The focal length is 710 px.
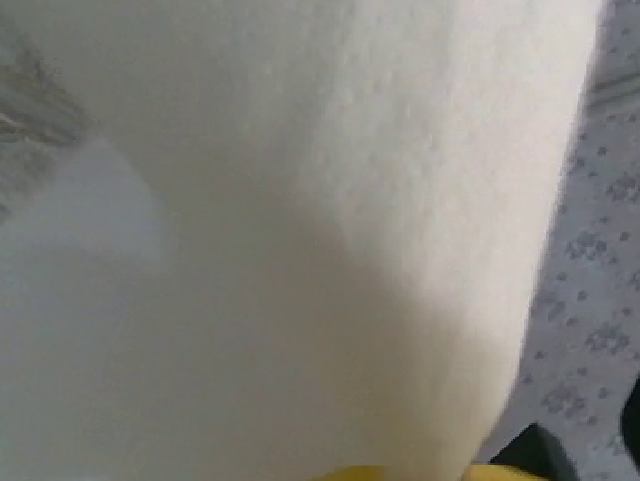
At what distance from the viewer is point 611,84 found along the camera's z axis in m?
0.845

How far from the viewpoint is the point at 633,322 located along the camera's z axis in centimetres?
77.3

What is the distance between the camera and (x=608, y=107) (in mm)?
860

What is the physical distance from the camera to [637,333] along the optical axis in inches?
30.21

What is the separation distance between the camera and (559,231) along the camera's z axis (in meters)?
0.852

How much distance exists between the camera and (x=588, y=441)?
76.3cm

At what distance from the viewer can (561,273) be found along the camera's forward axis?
83.6 centimetres

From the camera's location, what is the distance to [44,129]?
0.648 m

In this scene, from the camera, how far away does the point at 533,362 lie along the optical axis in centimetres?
82.4
